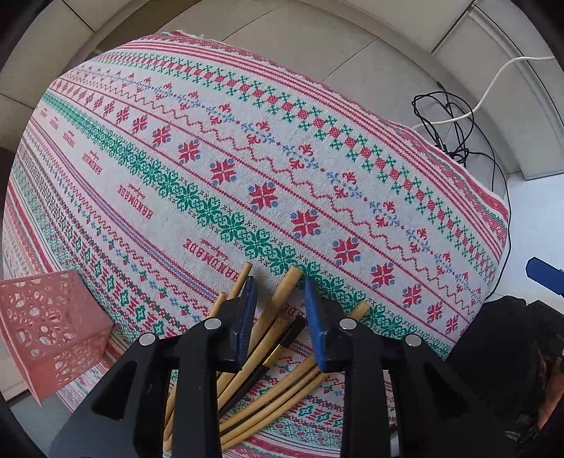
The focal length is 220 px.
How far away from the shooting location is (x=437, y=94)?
1.205ft

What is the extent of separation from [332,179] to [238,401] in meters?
0.173

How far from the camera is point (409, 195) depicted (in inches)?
4.64

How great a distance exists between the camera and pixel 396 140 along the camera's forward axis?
11.9 centimetres

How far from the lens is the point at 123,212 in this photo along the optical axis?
12.7 centimetres

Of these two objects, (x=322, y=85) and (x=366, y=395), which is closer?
(x=366, y=395)

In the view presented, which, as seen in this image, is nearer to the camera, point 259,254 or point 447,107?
point 259,254

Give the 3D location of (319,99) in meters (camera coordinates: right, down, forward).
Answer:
(0.024, -0.083, 0.119)

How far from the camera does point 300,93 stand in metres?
0.120

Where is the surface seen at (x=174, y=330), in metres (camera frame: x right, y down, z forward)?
(-0.075, 0.070, 0.126)

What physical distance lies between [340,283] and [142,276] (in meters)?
0.132

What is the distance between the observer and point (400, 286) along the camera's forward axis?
12.0cm

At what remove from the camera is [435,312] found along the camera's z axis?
11.9cm

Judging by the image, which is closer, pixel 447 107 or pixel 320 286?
pixel 320 286

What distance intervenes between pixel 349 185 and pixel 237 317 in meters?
0.092

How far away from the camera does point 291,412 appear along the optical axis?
0.124 metres

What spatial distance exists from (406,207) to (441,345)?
4.59 inches

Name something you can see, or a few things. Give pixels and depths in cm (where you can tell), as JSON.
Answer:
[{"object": "patterned tablecloth", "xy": [197, 148], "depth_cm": 12.4}, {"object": "cross-stitch patterned cloth", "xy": [218, 148], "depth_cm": 12.3}, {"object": "pink perforated holder", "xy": [49, 327]}]
